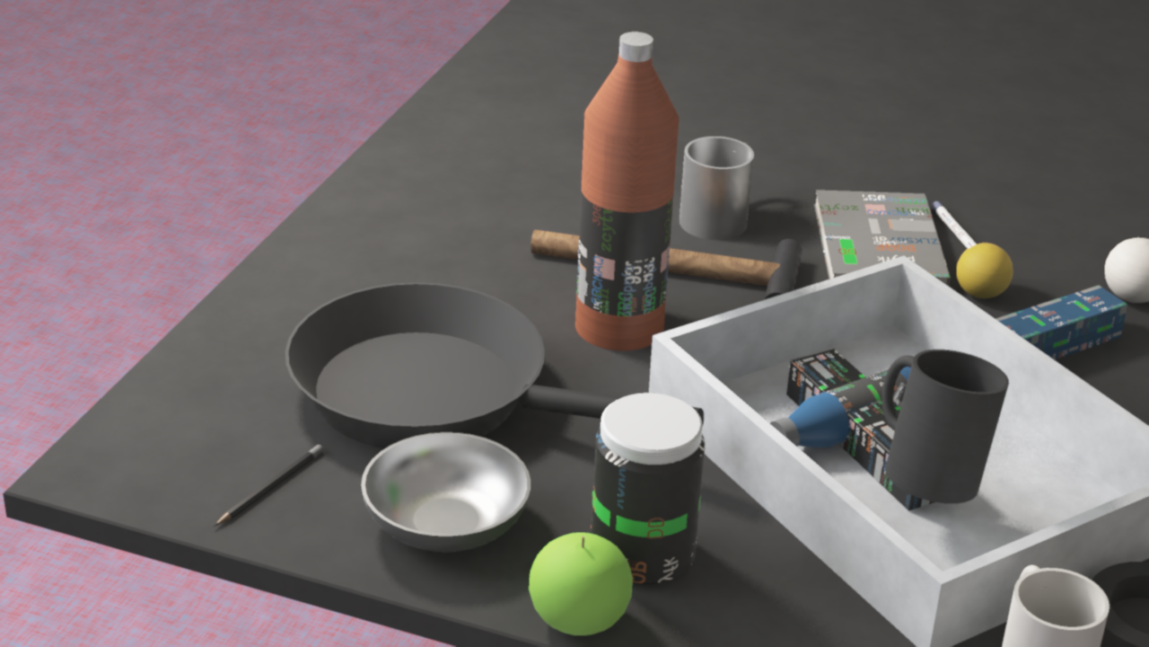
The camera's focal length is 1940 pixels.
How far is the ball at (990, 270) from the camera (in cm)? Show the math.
True span ~ 5.6 cm
Opposite edges: (957, 270), (1013, 270)
Span in the image = 1013 - 957 = 56 px
Depth = focal length * true span / span in the image = 1940 * 5.6 / 56 = 194.0 cm
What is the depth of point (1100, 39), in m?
2.563
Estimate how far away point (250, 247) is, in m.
3.585
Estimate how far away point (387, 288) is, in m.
1.897
